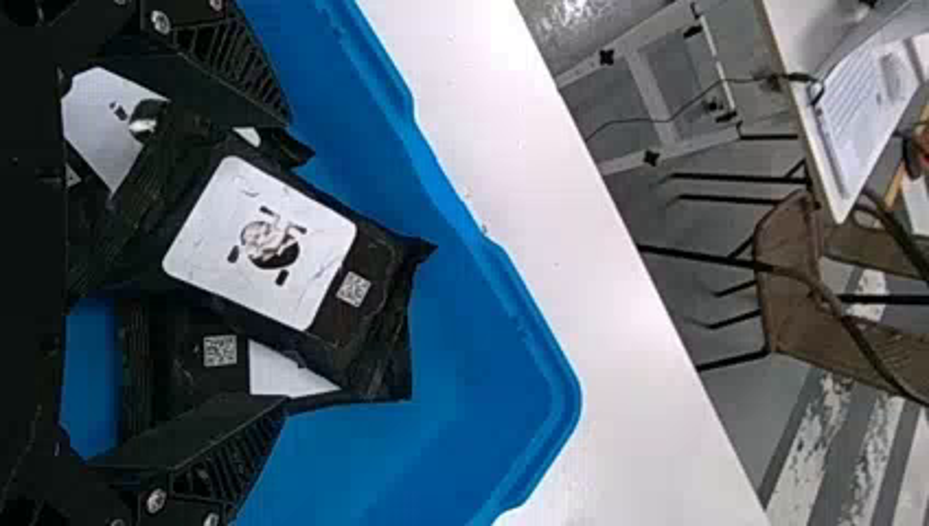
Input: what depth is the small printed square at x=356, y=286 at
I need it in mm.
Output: About 234mm.
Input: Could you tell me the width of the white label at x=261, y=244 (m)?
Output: roughly 0.064m
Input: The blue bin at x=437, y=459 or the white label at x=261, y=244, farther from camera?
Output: The blue bin is more distant.
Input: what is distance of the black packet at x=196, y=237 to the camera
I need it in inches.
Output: The depth is 7.6in.
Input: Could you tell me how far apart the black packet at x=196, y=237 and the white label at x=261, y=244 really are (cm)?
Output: Close to 2.5cm.
